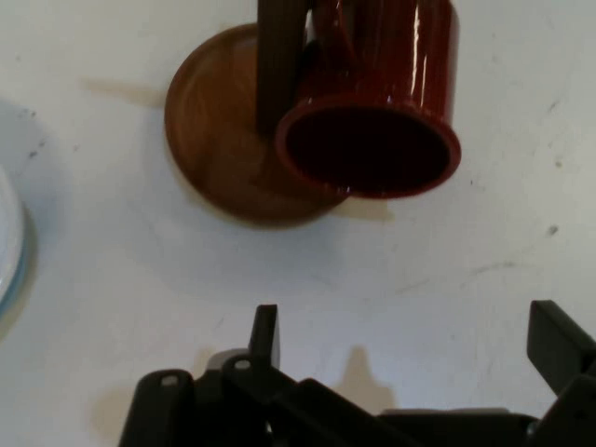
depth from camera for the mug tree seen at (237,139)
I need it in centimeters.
Approximately 39.9 cm
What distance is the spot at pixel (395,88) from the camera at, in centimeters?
Approximately 27.5 cm
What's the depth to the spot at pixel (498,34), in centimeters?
Approximately 44.5 cm
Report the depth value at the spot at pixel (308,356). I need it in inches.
Approximately 14.1 in
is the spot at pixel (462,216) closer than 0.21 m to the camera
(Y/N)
N
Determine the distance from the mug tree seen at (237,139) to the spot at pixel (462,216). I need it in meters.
Approximately 0.167 m
